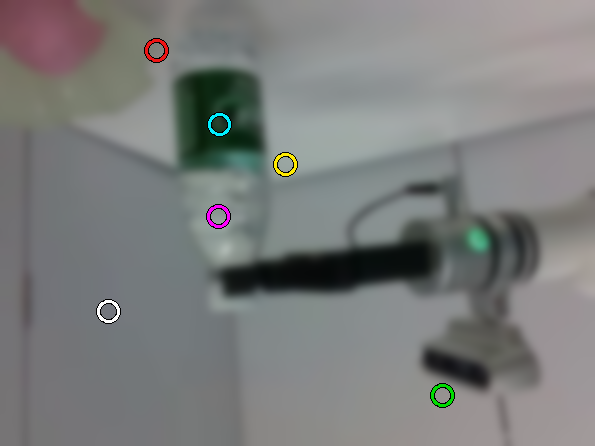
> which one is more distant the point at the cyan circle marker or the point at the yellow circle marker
point at the yellow circle marker
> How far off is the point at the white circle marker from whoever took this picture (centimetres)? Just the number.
60.2
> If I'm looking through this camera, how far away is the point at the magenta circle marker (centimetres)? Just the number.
34.4
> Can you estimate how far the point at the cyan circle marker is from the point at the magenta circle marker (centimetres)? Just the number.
5.7
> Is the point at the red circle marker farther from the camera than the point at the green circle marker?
nope
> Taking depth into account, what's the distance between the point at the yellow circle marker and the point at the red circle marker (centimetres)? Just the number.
34.4
